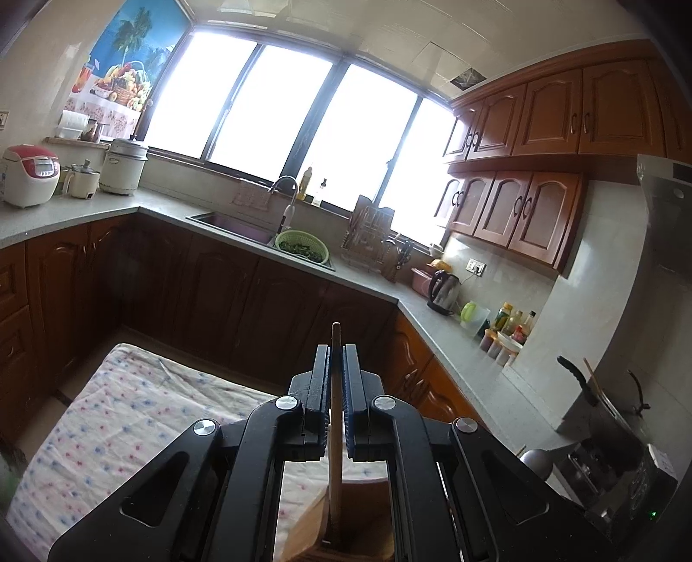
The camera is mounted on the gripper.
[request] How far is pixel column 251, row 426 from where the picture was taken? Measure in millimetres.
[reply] About 62 millimetres.
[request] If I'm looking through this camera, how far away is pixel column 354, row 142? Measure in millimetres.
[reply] About 1779 millimetres.
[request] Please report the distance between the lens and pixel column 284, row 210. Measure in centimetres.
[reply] About 156.7 centimetres.
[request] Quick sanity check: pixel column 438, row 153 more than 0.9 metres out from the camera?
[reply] Yes.
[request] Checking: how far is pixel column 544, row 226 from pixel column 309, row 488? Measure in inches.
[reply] About 46.6 inches.
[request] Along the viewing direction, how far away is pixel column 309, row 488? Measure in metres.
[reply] About 0.297 metres.
